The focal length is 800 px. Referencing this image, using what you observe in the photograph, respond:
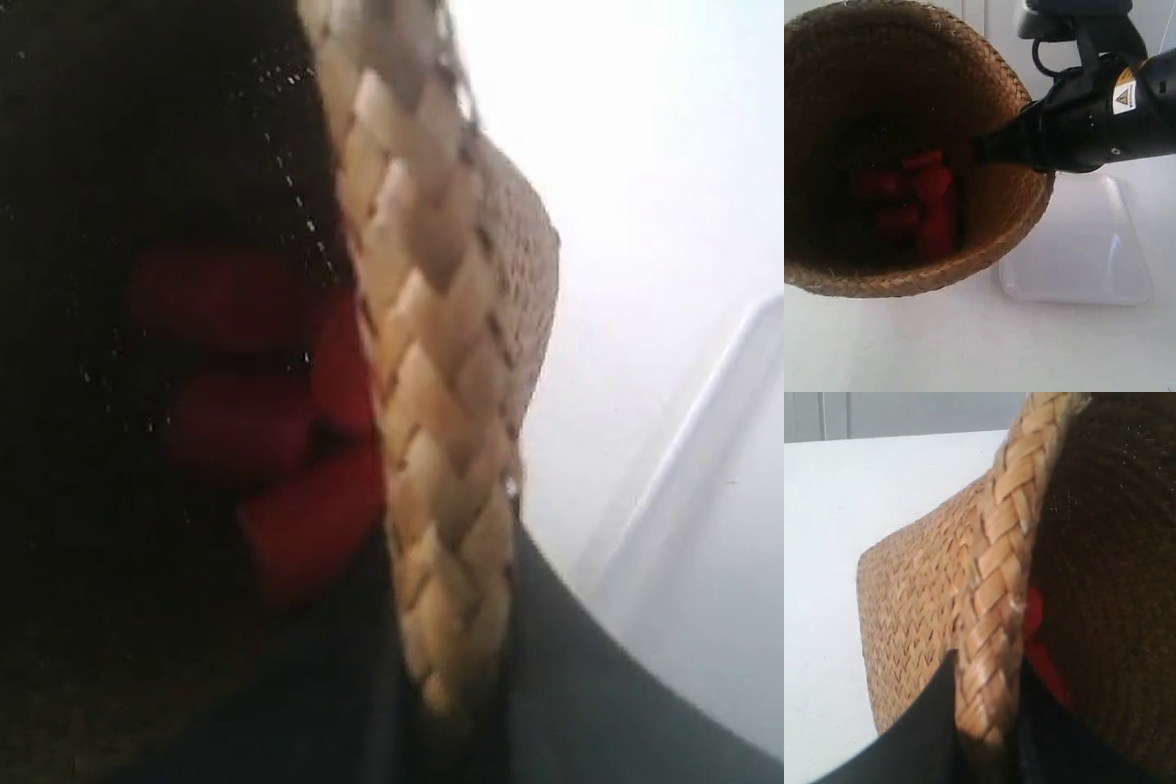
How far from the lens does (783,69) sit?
0.488m

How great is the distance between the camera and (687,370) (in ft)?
1.312

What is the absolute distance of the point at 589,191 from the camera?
468 millimetres

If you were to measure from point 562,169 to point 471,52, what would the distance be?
0.422ft

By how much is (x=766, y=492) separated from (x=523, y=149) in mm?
254

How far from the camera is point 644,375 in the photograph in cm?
40.3

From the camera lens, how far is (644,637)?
34.3 centimetres

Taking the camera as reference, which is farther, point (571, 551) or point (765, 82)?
point (765, 82)

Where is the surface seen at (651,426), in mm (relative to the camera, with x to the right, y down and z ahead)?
(127, 17, 389)

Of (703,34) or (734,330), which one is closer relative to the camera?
(734,330)

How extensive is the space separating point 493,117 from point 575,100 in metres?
0.053

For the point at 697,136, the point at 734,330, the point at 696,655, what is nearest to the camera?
the point at 696,655

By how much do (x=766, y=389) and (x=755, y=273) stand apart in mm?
71

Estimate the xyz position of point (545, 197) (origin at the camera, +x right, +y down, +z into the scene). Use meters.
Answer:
(0.092, -0.117, 0.473)

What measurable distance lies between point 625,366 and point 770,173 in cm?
15.5

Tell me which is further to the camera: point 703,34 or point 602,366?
point 703,34

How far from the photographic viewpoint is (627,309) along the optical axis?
16.69 inches

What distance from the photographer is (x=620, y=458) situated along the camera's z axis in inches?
15.13

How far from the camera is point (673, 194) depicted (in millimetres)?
455

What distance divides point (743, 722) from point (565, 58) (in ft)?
1.354

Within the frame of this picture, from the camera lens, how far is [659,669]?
13.25 inches

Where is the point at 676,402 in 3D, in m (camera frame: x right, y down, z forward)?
(0.141, 0.005, 0.392)

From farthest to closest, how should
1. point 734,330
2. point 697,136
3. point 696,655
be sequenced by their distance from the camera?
point 697,136, point 734,330, point 696,655
